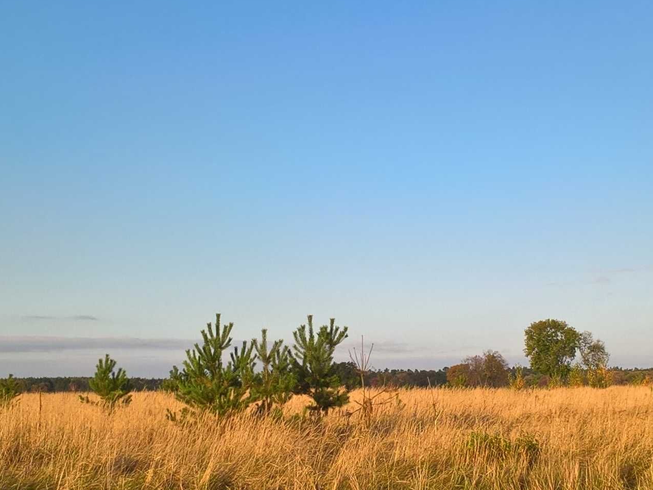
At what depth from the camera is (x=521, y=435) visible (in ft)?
43.7

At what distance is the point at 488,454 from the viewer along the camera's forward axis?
11.7 metres

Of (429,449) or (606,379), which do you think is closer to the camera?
(429,449)

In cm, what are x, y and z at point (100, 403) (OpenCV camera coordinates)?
(-450, 322, 1871)

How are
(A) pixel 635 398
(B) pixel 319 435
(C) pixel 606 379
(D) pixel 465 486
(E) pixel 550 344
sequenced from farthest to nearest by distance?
(E) pixel 550 344
(C) pixel 606 379
(A) pixel 635 398
(B) pixel 319 435
(D) pixel 465 486

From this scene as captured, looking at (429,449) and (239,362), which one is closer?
(429,449)

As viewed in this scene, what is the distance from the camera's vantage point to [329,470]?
11.0 meters

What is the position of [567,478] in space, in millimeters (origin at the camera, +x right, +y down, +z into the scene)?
(2973, 2887, 10918)

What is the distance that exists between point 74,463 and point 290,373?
15.8ft

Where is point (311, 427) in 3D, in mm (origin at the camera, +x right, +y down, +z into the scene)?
(-217, 2853, 14111)

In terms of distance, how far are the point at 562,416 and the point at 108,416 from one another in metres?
9.31

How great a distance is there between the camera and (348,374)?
16.2 metres

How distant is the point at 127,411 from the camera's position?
1714 cm

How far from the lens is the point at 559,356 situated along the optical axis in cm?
5592

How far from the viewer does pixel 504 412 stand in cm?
2150

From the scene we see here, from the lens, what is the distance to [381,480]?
35.2ft

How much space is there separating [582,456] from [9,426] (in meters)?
8.55

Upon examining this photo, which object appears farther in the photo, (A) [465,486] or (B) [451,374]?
(B) [451,374]

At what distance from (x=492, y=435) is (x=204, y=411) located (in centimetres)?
469

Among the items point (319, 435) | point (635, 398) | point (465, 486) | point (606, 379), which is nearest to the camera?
point (465, 486)

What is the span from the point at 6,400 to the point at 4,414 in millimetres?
5768

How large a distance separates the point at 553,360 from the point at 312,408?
42.2 m

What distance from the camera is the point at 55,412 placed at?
673 inches
